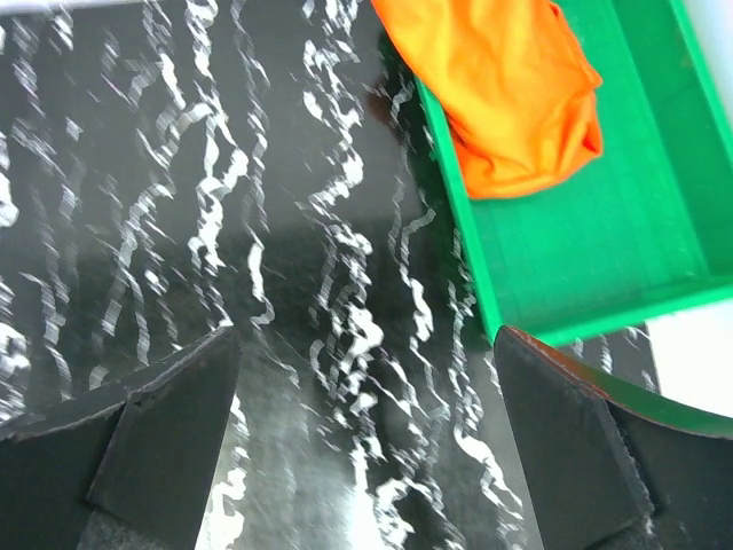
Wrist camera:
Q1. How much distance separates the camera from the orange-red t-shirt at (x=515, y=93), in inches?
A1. 14.8 in

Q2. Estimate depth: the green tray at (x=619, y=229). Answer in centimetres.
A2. 41.9 cm

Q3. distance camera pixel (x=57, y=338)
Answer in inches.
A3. 15.2 in

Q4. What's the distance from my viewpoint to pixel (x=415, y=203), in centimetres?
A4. 41.8 cm

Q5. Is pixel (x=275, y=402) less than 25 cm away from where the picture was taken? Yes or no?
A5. no

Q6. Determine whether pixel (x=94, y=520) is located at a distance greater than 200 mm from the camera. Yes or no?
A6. no

